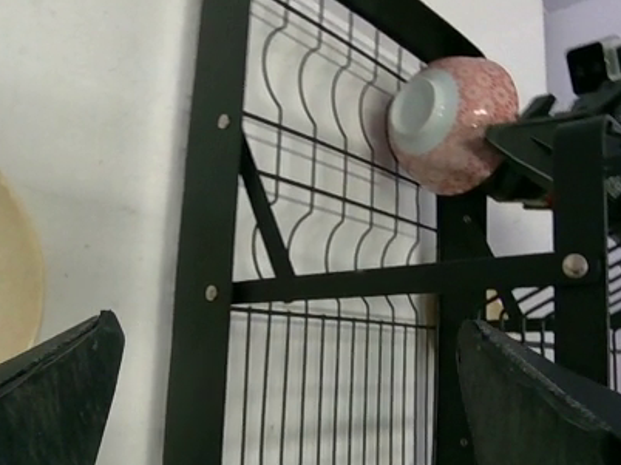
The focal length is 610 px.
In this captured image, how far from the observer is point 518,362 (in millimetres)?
109

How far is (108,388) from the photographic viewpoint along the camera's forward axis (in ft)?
0.46

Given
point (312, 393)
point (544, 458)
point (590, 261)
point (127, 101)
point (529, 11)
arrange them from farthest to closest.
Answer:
point (529, 11), point (312, 393), point (127, 101), point (590, 261), point (544, 458)

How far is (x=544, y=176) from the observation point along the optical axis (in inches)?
17.18

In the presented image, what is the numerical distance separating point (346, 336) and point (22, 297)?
260mm

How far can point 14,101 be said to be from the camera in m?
0.31

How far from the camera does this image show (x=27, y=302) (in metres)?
0.29

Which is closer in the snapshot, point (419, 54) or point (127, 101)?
point (127, 101)

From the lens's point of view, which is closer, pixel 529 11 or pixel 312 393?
pixel 312 393

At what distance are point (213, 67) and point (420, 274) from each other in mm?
191

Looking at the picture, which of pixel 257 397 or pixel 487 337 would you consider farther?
pixel 257 397

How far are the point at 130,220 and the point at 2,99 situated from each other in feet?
0.30

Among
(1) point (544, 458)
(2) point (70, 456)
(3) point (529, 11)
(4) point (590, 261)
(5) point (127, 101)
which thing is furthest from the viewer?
(3) point (529, 11)

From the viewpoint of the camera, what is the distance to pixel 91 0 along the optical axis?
34.7cm

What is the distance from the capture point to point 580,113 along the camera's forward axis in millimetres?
442

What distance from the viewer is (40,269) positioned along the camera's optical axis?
0.29m

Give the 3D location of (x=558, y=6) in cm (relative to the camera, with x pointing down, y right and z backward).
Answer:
(-35.1, 38.6, -94.9)

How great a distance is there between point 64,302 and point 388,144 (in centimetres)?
30.8

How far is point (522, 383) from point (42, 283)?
0.25 meters

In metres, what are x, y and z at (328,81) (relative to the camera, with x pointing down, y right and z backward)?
(-0.118, 0.014, -0.479)

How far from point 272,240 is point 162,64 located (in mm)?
148

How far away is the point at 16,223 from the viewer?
28.8 centimetres

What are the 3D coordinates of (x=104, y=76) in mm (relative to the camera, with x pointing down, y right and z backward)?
(-89, -117, -347)
